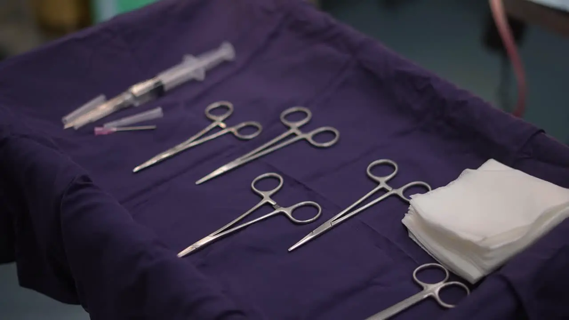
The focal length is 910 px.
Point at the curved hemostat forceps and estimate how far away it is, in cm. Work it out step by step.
Pixel: (283, 144)
Edge pixels: (195, 182), (334, 128)
Apparent span = sqrt((334 - 195)^2 + (182 - 128)^2) = 149 px
Actual span: about 12.8 cm
Depth = focal length * actual span / apparent span = 910 * 12.8 / 149 = 78.2 cm
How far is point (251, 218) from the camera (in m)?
0.715
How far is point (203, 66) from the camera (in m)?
0.873
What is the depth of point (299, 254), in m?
0.686
